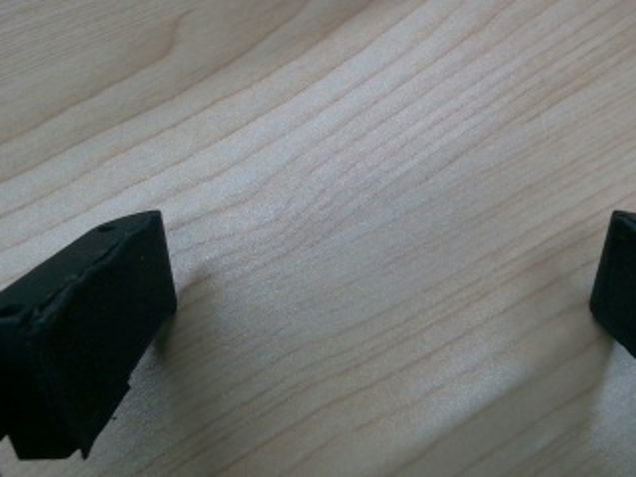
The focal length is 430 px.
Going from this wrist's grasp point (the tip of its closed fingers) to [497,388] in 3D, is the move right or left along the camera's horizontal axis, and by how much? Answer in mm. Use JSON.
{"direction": "right", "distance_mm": 18}

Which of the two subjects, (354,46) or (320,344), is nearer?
(320,344)

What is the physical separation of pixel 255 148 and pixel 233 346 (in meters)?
0.050

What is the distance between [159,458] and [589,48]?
0.496 ft

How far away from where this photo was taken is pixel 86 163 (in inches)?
4.48

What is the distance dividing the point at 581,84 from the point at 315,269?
0.298ft

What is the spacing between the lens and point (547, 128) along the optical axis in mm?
110

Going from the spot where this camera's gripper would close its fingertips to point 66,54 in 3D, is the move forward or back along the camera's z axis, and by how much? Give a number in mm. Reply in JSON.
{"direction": "forward", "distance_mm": 18}

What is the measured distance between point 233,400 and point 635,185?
0.108 metres

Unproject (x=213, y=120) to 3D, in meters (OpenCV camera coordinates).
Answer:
(-0.027, -0.031, 0.117)

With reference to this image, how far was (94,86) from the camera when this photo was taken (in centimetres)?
12.4

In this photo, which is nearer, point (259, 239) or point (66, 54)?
point (259, 239)

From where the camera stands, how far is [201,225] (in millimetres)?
105

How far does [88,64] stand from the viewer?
12.7 centimetres

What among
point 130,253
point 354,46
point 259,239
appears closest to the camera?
point 130,253

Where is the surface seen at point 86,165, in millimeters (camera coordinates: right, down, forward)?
(-58, -18, 114)

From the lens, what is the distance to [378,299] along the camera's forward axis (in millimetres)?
96

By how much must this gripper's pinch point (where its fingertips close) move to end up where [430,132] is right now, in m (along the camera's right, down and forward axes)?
(0.011, -0.030, 0.001)

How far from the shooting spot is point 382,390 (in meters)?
0.088

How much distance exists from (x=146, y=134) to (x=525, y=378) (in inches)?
4.29

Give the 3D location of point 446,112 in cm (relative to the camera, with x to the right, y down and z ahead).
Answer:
(3.5, -3.4, 11.4)

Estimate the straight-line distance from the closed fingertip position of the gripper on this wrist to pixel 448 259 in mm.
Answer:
17

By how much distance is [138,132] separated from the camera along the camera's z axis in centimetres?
11.7

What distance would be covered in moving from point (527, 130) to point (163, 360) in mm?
105

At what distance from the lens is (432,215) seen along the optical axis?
4.03 inches

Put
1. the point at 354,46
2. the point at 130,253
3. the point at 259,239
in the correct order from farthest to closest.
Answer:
1. the point at 354,46
2. the point at 259,239
3. the point at 130,253

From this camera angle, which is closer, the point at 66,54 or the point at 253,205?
the point at 253,205
